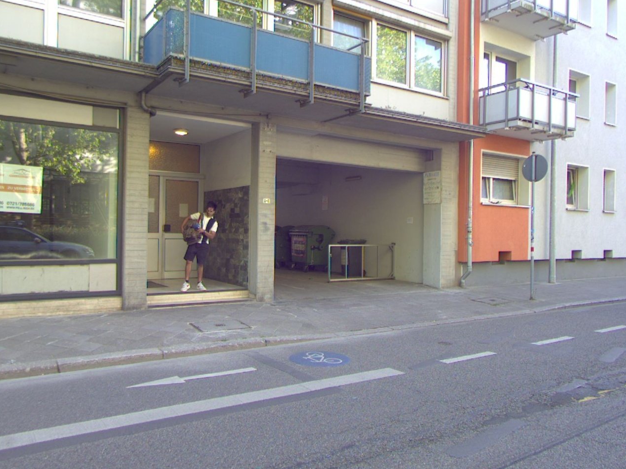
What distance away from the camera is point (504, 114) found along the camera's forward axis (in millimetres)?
12338

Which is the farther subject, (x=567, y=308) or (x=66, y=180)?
(x=66, y=180)

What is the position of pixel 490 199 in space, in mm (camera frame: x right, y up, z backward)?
(4586, 878, -13402)

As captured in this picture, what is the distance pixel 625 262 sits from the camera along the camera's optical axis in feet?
60.5

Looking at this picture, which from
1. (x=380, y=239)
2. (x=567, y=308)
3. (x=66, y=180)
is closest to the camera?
(x=567, y=308)

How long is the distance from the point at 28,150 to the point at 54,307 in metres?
4.66

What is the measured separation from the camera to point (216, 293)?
9210 mm

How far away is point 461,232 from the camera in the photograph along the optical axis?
1282 centimetres

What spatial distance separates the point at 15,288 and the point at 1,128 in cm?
270

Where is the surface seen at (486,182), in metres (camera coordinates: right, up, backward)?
(4.70, 1.39, -13.97)

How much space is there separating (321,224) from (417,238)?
3.36m

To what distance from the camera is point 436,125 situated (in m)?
11.0

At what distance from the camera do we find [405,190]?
13.6 m

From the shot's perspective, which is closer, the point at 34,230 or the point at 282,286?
the point at 282,286

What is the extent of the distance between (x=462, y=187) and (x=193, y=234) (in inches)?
284

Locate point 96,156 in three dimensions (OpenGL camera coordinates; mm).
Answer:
(-4117, 1427, -8837)

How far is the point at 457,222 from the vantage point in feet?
42.1

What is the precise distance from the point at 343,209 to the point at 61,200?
8352mm

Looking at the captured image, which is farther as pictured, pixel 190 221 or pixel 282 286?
pixel 282 286

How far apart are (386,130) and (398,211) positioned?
9.83ft

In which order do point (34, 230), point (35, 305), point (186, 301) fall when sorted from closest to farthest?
point (35, 305) → point (186, 301) → point (34, 230)

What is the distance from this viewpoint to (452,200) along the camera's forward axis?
12.8m

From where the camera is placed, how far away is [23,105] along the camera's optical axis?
6.93m
